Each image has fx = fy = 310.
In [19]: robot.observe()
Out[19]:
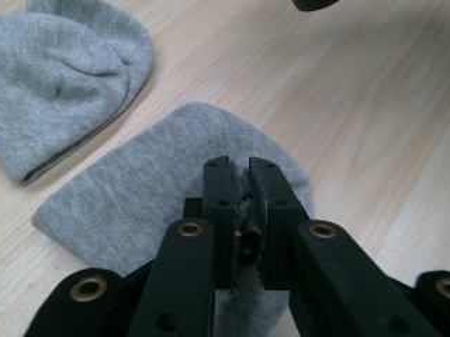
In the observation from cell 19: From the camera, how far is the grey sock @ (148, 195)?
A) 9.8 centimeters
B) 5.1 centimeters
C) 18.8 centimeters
A
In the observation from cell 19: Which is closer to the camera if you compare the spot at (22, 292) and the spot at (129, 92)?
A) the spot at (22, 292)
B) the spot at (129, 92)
A
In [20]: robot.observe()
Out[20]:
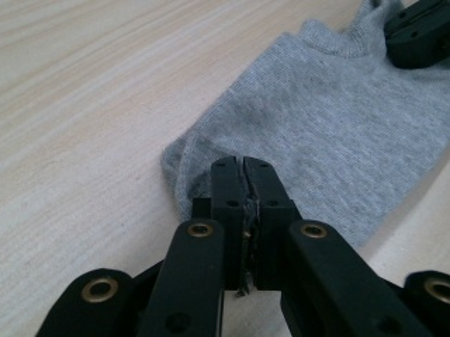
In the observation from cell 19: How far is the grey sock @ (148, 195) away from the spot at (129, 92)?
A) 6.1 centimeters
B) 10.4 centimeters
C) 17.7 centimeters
A
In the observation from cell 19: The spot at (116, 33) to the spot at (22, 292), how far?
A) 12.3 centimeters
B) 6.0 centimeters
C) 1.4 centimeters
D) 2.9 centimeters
A
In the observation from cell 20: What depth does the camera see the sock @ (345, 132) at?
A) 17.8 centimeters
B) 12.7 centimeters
B
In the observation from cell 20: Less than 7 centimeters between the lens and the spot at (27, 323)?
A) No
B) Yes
A
